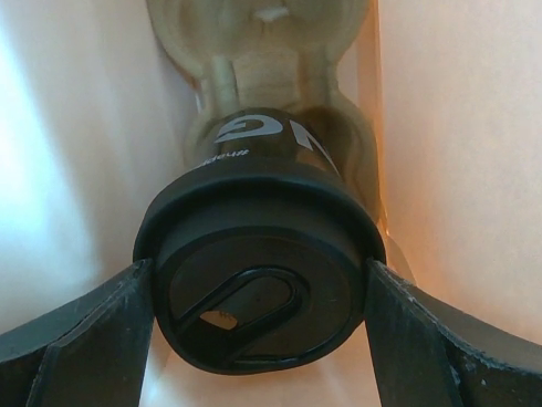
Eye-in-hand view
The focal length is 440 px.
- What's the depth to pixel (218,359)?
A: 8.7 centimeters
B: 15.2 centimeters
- B
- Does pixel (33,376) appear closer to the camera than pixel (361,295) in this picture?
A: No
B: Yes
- B
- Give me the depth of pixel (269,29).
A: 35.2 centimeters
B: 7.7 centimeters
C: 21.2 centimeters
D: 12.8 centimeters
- C
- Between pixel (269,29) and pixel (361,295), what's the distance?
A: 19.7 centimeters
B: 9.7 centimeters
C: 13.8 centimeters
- C
